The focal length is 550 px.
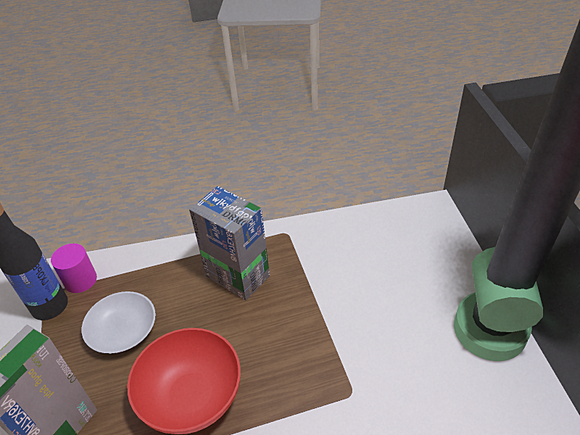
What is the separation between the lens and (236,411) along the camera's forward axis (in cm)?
75.6

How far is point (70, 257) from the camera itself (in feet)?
2.914

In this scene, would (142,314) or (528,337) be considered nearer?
(528,337)

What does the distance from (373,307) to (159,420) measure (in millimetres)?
359

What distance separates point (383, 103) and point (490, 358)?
6.559 feet

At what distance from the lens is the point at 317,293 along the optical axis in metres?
0.892

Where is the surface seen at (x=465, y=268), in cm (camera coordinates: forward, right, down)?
(91.3, 29.3, 8.5)

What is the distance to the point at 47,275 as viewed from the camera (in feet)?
2.747

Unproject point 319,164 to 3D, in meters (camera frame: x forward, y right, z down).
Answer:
(2.339, 0.125, -0.227)

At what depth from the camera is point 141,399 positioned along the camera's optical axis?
74.9 cm

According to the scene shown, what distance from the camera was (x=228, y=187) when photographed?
2.264 m

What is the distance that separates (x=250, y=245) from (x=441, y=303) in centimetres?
31.6

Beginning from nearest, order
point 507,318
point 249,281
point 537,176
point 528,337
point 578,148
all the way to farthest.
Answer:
1. point 578,148
2. point 537,176
3. point 507,318
4. point 528,337
5. point 249,281

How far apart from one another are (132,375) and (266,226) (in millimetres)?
366

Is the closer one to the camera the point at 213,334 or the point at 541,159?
the point at 541,159

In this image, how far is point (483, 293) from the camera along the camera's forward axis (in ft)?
2.382

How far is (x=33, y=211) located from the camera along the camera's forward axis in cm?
222.2
